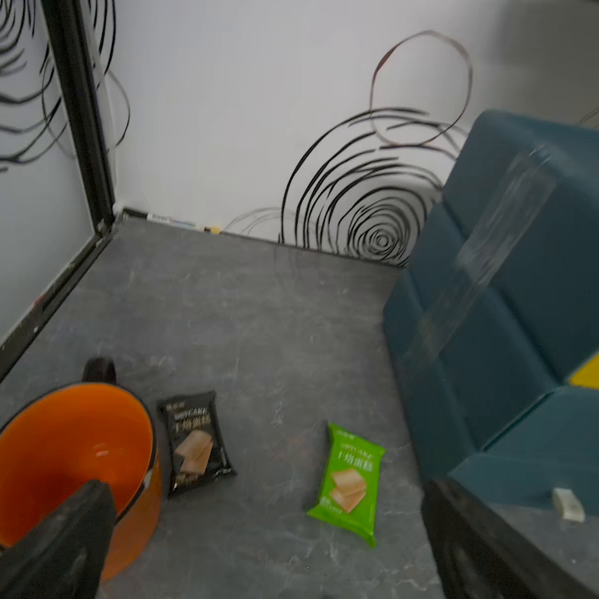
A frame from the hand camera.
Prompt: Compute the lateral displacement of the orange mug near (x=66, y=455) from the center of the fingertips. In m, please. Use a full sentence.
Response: To line the gripper up with the orange mug near (x=66, y=455), it needs to move 0.138 metres left.

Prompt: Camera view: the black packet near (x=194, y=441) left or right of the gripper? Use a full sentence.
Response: The lateral correction needed for the black packet near (x=194, y=441) is to the left.

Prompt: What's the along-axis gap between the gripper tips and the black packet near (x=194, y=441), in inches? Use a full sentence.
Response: The axial distance from the jaws to the black packet near (x=194, y=441) is 5.1 inches.

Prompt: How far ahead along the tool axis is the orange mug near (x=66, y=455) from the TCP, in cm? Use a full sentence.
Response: The axial distance from the jaws to the orange mug near (x=66, y=455) is 9.8 centimetres.

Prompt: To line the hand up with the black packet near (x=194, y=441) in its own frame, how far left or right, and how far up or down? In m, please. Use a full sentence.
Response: In gripper coordinates, pointing the fingers straight at the black packet near (x=194, y=441) calls for a shift of 0.057 metres left and 0.124 metres down.

